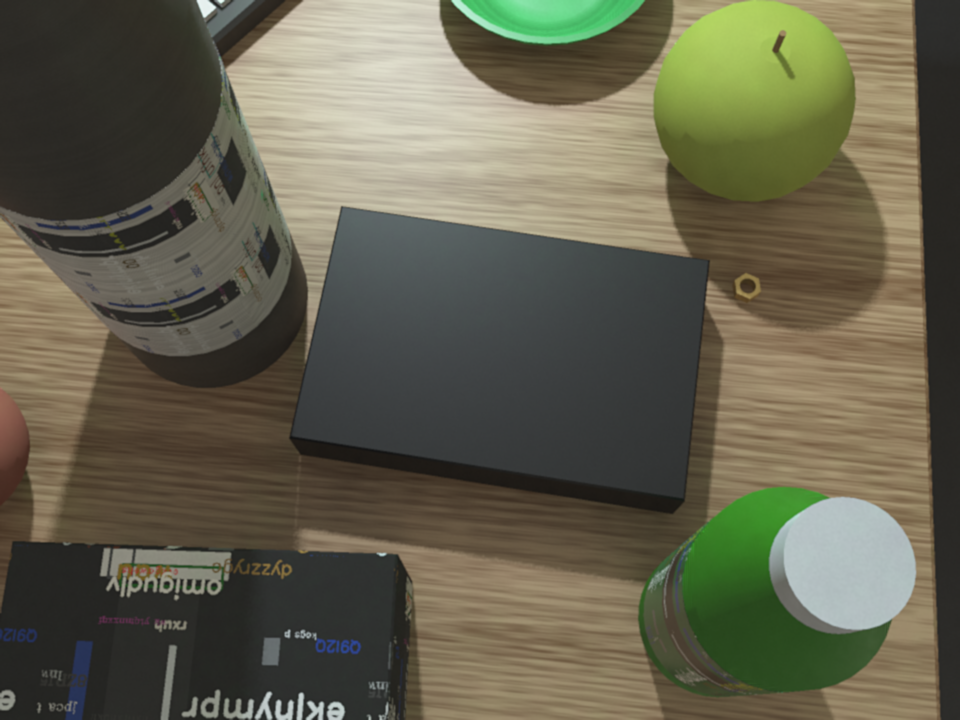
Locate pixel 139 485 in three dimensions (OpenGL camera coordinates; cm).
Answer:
(-12.9, -4.8, -40.9)

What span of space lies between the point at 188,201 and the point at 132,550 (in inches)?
4.32

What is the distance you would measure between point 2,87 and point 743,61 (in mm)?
256

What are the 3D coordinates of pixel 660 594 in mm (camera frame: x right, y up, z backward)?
(58, -75, -344)

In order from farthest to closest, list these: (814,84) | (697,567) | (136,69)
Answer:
(814,84) > (697,567) > (136,69)

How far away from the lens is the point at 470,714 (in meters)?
0.383

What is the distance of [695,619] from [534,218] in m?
0.201

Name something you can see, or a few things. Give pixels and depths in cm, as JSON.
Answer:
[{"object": "box", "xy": [505, 360], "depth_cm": 39.5}]

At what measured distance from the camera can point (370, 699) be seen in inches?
12.35

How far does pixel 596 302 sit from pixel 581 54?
0.129m

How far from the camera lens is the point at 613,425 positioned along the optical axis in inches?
15.26

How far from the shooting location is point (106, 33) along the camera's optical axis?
236mm

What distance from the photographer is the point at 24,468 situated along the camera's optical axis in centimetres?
39.0

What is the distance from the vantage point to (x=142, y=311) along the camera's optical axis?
341mm

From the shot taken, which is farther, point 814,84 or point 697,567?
point 814,84

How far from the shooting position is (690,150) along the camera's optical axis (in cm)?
40.5

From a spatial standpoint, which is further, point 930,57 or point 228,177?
point 930,57

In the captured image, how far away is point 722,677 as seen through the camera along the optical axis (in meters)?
0.310
